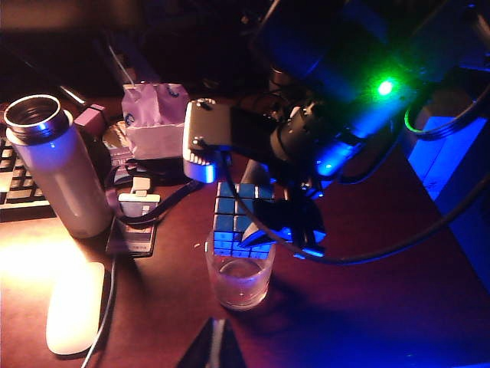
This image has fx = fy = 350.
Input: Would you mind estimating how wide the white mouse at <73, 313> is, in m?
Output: ~0.059m
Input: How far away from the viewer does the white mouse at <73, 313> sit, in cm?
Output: ~41.1cm
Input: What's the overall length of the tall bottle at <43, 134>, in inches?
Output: ~7.9in
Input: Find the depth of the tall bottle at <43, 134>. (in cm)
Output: ~36.2cm
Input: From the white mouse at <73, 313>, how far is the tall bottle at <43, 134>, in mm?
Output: ~210mm
